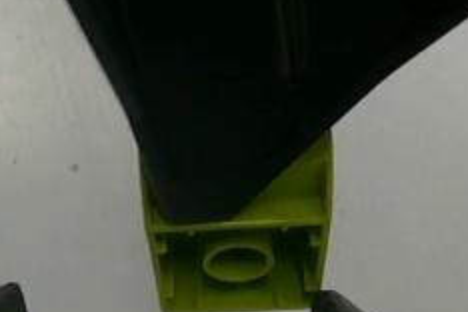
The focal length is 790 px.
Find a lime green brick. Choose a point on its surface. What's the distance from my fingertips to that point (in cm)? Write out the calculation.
Where the fingertips would meet: pixel (163, 305), depth ≈ 14.9 cm
Lime green brick: pixel (259, 261), depth ≈ 14.4 cm
Ahead = object depth − fingertip depth = 14.4 − 14.9 = -0.5 cm
Right of the fingertips ≈ 1.8 cm
Down from the fingertips ≈ -0.9 cm
Total distance = √(ahead² + right² + down²) = √((-0.5)² + 1.8² + (-0.9)²) = 2.1 cm
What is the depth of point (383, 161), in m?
0.352
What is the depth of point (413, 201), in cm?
35.5
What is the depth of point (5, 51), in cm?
29.8
